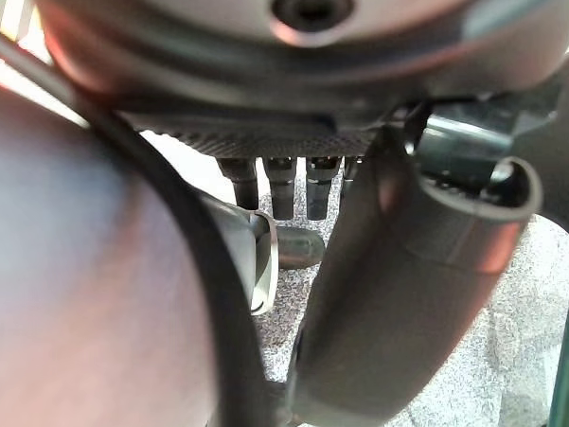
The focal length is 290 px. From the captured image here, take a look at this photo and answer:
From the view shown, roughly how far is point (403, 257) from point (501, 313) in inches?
25.15

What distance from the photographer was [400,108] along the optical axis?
0.193 feet

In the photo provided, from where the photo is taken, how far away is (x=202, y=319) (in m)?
0.08

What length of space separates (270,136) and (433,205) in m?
0.04

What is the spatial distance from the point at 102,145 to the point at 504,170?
0.331 feet

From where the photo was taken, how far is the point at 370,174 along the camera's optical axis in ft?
0.21

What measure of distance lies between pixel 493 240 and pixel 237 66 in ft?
0.20

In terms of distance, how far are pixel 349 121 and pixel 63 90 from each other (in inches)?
2.34

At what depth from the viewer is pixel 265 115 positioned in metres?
0.07

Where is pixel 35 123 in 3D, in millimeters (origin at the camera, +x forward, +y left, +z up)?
(77, 63, 23)

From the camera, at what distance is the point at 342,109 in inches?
2.41

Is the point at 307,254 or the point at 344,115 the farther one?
the point at 307,254

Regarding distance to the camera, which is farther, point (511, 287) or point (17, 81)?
point (511, 287)

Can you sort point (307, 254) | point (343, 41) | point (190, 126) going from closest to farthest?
point (343, 41) < point (190, 126) < point (307, 254)

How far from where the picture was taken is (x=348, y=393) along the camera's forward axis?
0.254 feet

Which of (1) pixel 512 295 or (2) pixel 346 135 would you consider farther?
(1) pixel 512 295

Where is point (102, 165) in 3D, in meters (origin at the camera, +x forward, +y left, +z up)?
(0.083, 0.050, 0.013)

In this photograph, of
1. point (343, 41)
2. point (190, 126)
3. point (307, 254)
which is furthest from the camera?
point (307, 254)

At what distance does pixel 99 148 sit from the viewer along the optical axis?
0.09m

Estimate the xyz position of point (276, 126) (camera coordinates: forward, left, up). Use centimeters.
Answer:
(6.8, 0.2, 2.0)

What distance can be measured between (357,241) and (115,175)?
6.9 centimetres

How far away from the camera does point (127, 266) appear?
0.249 ft

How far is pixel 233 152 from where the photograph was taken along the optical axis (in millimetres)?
85
